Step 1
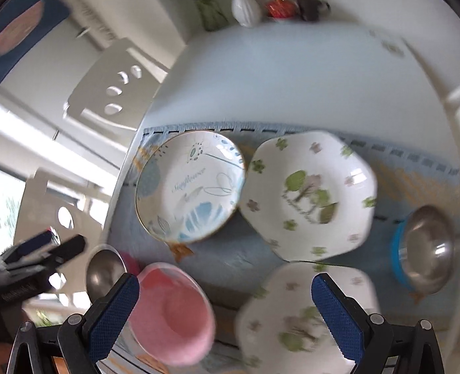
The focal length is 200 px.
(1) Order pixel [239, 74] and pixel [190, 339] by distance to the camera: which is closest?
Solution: pixel [190, 339]
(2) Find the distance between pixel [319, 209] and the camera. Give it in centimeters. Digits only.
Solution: 26.2
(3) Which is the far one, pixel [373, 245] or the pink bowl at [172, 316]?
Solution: pink bowl at [172, 316]
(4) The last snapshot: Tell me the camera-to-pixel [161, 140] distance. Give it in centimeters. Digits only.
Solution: 42.9
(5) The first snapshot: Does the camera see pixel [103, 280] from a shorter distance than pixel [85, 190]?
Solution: yes
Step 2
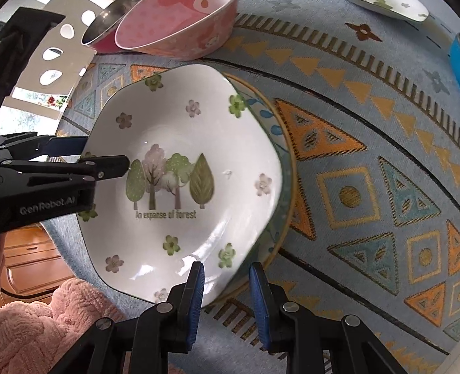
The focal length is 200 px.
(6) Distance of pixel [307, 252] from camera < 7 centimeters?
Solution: no
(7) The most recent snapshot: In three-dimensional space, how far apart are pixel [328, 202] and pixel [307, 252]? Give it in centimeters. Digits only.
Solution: 4.0
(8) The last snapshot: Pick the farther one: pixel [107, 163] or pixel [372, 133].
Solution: pixel [107, 163]
